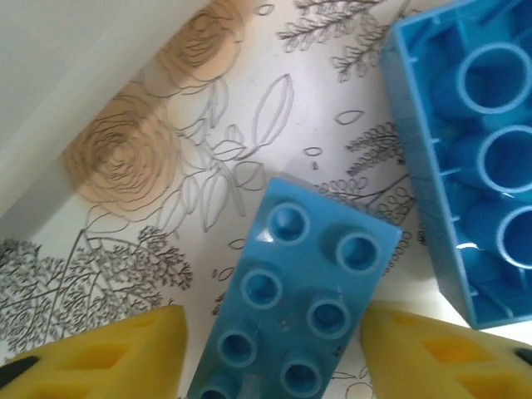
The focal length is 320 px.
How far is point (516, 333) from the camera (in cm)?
8.7
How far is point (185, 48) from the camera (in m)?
0.09
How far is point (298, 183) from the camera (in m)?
0.09
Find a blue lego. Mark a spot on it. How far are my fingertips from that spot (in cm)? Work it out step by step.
Where the fingertips would meet: pixel (275, 318), depth ≈ 9.4 cm
Blue lego: pixel (314, 258), depth ≈ 7.3 cm
Forward = object depth − fingertip depth = 7.3 − 9.4 = -2.1 cm
Right of the fingertips ≈ 0.8 cm
Down from the fingertips ≈ -2.1 cm
Total distance = √(forward² + right² + down²) = √((-2.1)² + 0.8² + (-2.1)²) = 3.1 cm
